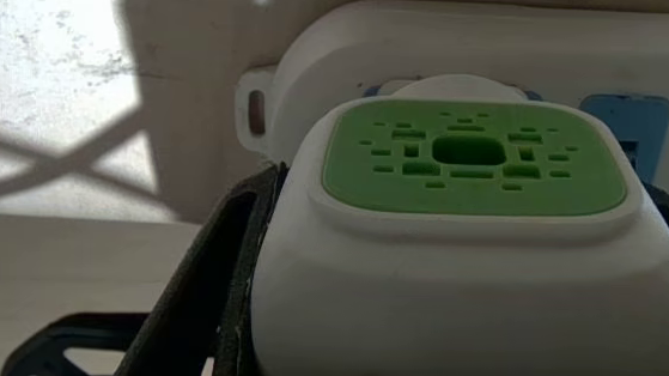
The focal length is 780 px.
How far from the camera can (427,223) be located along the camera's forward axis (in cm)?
8.2

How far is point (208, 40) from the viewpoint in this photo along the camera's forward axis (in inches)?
7.08

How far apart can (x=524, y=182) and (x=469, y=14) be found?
86 millimetres

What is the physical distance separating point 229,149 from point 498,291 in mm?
126

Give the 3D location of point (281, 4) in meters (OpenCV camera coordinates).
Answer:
(-0.011, -0.040, 0.175)

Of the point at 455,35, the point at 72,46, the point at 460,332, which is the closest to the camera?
the point at 460,332

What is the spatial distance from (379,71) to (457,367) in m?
0.08

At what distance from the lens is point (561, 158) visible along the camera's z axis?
9.3cm

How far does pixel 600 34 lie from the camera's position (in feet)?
0.52

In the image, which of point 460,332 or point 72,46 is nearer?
point 460,332

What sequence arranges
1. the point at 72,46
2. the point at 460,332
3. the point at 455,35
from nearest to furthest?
the point at 460,332 → the point at 455,35 → the point at 72,46

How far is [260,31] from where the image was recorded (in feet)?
0.58

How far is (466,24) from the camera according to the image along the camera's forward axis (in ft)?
0.52

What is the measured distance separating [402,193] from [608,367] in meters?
0.03

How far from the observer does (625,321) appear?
0.08 m

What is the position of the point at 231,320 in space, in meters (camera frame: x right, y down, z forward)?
(-0.012, 0.016, 0.092)

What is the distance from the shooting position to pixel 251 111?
0.604 ft

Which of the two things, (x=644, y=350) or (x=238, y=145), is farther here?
(x=238, y=145)

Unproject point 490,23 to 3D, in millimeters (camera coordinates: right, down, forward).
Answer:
(32, -34, 160)

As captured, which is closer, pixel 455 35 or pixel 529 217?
pixel 529 217

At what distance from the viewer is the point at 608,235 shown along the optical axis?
0.269ft
